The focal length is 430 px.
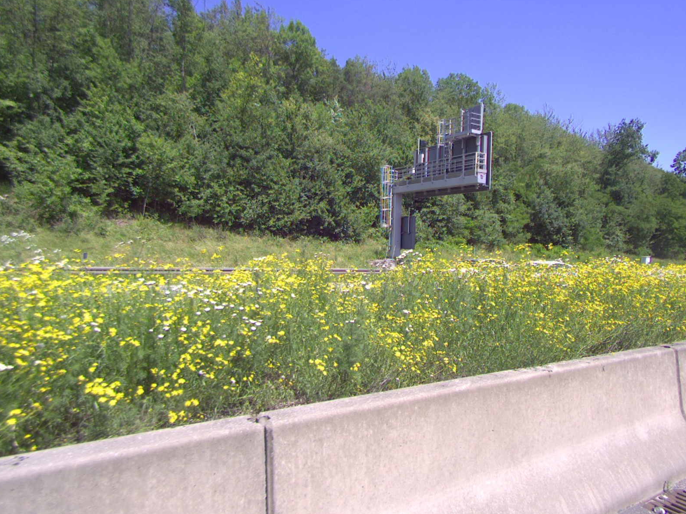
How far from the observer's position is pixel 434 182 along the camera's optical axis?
28689 mm

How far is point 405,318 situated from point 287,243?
28500mm

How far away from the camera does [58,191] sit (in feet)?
79.3

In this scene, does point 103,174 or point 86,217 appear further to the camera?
point 103,174

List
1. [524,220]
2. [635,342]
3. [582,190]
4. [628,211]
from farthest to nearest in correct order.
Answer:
[628,211]
[582,190]
[524,220]
[635,342]

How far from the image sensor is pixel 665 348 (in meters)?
3.47

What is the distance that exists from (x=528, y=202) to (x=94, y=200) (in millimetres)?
46597

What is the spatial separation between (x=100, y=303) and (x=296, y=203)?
31.3 m

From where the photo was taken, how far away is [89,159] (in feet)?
85.8

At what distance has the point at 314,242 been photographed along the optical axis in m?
32.4

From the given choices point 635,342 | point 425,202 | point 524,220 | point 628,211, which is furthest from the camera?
point 628,211

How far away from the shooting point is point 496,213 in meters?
54.5

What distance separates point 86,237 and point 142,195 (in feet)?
29.5

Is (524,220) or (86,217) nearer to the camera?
(86,217)

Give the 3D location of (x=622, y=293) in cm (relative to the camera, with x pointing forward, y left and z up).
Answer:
(408, -262, -33)

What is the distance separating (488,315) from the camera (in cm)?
316

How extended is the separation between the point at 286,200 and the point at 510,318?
104ft

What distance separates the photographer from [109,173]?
2824cm

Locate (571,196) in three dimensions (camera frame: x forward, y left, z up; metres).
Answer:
(56.00, -29.42, 7.43)

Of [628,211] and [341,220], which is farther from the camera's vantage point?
[628,211]

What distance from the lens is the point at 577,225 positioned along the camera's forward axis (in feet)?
182

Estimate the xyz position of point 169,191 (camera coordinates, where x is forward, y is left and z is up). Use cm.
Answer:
(3003, 1223, 447)

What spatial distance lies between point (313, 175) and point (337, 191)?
8.01ft
